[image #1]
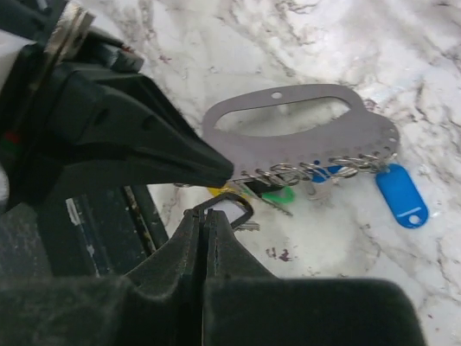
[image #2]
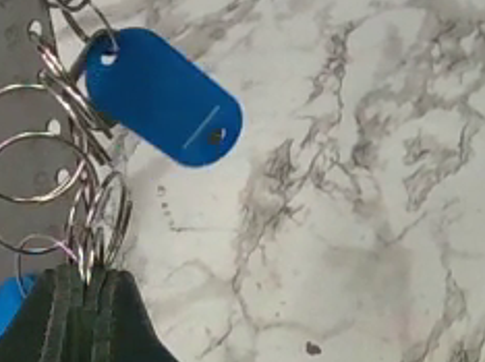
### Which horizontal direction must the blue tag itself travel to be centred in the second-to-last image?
Left

